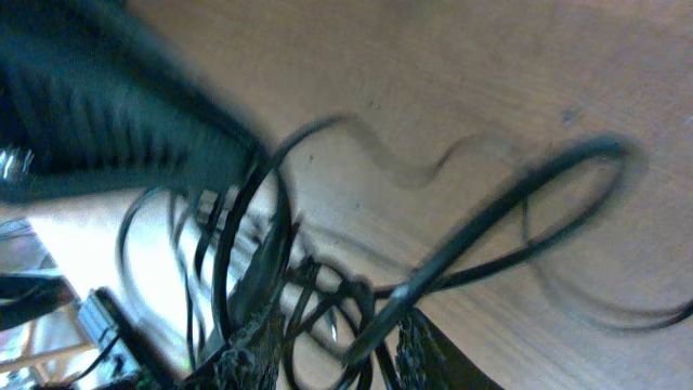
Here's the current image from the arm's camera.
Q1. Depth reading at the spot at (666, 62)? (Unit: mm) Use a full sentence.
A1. Measured from the camera, the spot at (666, 62) is 250 mm away.

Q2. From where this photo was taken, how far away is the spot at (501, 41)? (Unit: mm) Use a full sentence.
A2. From the viewpoint of this photo, the spot at (501, 41) is 304 mm away.

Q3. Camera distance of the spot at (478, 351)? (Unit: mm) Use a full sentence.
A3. The camera sees the spot at (478, 351) at a depth of 298 mm.

